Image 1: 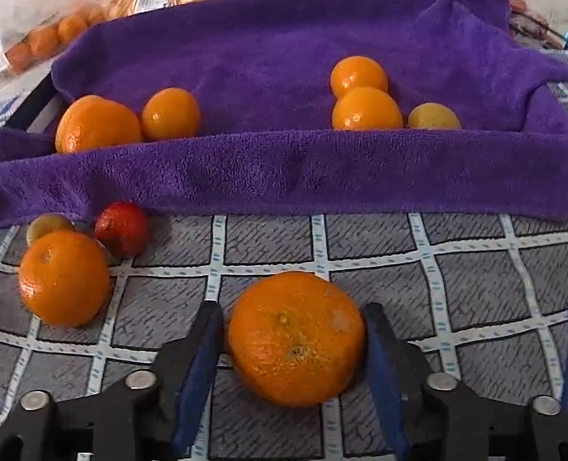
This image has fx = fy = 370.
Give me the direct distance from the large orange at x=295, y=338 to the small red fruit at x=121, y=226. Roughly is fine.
Approximately 90 mm
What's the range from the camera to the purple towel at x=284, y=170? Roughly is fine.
Approximately 142 mm
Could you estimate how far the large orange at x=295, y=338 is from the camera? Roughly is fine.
Approximately 95 mm
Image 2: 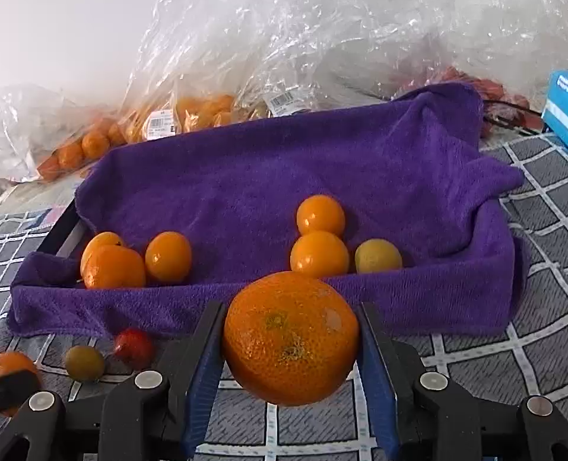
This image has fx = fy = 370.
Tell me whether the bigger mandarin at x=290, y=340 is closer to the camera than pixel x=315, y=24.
Yes
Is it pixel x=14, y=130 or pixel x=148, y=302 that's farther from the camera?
Pixel x=14, y=130
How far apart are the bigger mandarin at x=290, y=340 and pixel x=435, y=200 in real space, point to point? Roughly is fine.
Approximately 194 mm
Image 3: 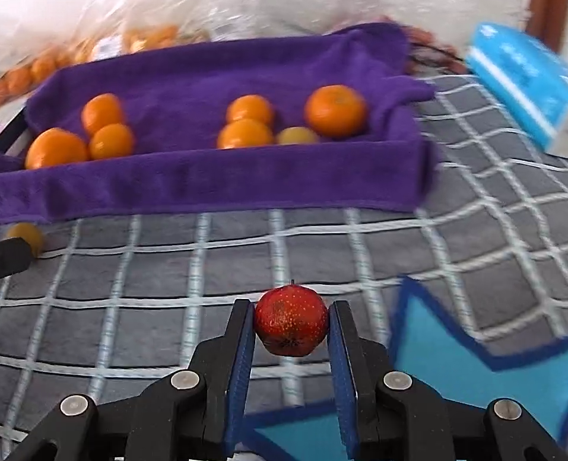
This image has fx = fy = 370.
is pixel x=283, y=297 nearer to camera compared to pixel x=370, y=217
Yes
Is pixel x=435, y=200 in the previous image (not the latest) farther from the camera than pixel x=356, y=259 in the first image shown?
Yes
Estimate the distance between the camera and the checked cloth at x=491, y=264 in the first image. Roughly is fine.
Approximately 132 mm
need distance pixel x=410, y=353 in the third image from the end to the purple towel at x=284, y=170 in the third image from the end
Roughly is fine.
Approximately 84 mm
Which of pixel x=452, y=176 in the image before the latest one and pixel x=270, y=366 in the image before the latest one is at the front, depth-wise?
Pixel x=270, y=366 in the image before the latest one
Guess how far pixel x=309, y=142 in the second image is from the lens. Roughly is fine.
Approximately 332 mm
